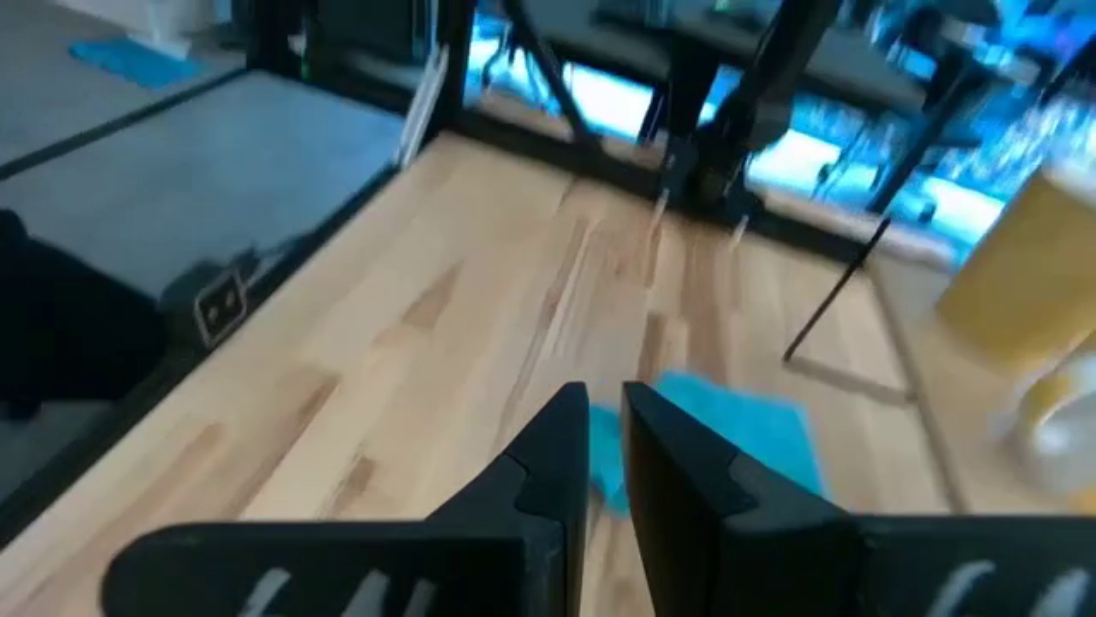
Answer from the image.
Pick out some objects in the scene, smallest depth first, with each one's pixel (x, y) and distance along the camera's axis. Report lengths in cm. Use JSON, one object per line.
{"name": "yellow cup", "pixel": [1024, 299], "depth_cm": 35.4}
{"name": "black power outlet", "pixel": [221, 305], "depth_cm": 40.6}
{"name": "blue cloth", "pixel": [773, 431], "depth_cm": 46.3}
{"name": "thin black rod", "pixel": [530, 40], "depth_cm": 67.6}
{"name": "thin black rod", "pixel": [62, 148], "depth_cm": 195.1}
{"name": "thin black rod", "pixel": [970, 72], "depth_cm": 218.4}
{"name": "blue cloth", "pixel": [129, 59], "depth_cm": 253.3}

